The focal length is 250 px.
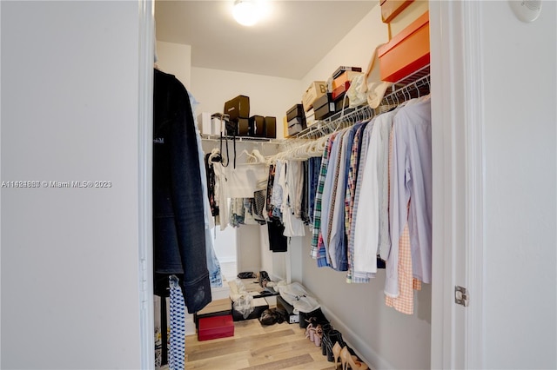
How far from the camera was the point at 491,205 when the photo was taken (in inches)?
28.9

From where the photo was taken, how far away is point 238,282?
285 centimetres

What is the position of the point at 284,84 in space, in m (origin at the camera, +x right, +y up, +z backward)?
(0.07, 1.19, -3.01)

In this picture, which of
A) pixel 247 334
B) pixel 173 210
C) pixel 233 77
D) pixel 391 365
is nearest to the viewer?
pixel 173 210

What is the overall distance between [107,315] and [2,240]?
23 centimetres

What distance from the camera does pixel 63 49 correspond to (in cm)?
49

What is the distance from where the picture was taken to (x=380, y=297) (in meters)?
1.74

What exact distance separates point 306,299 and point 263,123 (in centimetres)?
183

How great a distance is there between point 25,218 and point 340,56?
2.38 metres

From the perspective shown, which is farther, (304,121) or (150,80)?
(304,121)

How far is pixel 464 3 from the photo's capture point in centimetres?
73

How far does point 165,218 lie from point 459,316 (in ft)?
3.03

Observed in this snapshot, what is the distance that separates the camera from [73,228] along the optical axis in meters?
0.49

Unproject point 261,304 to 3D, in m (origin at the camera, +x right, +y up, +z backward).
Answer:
(-0.17, -1.23, -2.62)

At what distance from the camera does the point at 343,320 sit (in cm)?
215

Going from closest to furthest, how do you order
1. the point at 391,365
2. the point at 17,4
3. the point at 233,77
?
the point at 17,4 < the point at 391,365 < the point at 233,77

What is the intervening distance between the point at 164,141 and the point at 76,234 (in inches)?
16.1

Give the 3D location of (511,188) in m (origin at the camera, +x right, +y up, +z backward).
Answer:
(0.71, -0.01, -0.77)

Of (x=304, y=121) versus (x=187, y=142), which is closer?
(x=187, y=142)

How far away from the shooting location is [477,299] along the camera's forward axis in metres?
0.72

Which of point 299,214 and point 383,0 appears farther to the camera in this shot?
point 299,214

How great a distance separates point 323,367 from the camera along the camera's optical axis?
1.79m

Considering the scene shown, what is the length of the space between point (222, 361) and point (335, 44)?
2780 mm
